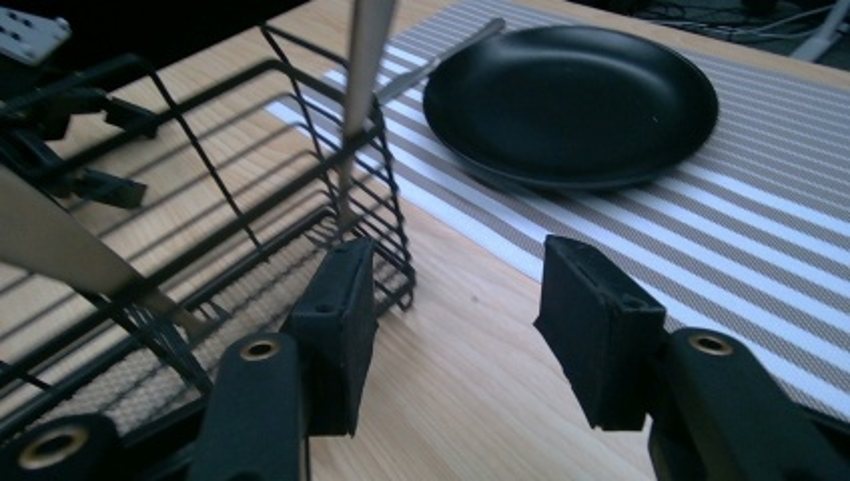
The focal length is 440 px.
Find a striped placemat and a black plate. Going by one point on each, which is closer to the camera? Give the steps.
Striped placemat: at (726, 235), depth ≈ 26.2 cm
Black plate: at (570, 107), depth ≈ 34.4 cm
Comparison: 26.2 < 34.4
Closer to the camera: striped placemat
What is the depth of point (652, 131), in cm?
31.3
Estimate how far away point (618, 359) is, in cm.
7.2
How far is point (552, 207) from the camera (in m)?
0.290
